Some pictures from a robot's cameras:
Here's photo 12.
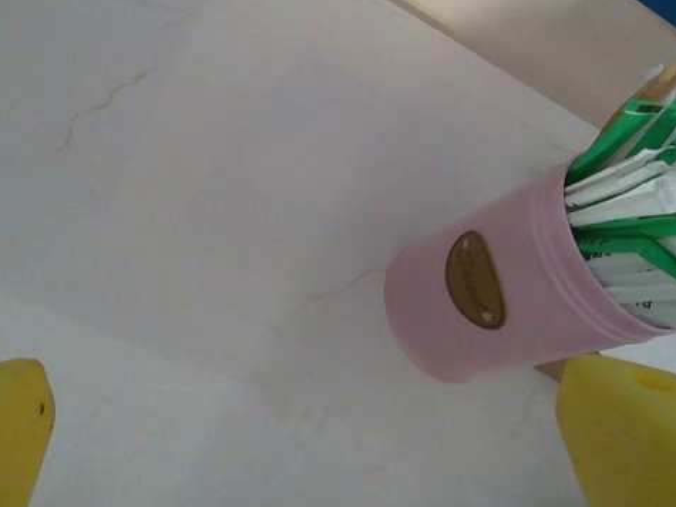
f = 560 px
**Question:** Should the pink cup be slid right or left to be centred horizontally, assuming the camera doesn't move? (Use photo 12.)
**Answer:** left

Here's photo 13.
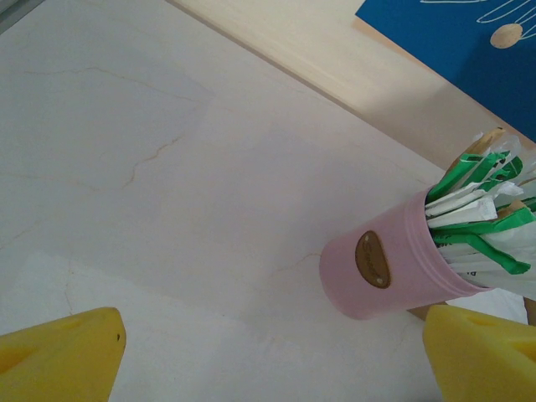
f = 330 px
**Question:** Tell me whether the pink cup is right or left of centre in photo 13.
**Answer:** right

